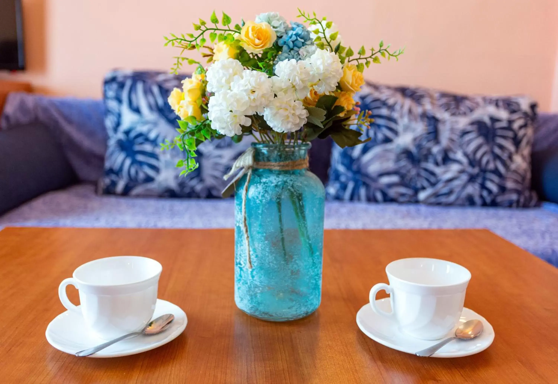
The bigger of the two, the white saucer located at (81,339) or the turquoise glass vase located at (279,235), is the turquoise glass vase.
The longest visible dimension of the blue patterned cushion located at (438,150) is 48 cm.
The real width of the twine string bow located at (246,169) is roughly 9 cm.
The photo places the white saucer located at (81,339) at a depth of 78 cm.
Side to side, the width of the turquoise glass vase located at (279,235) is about 10 cm.
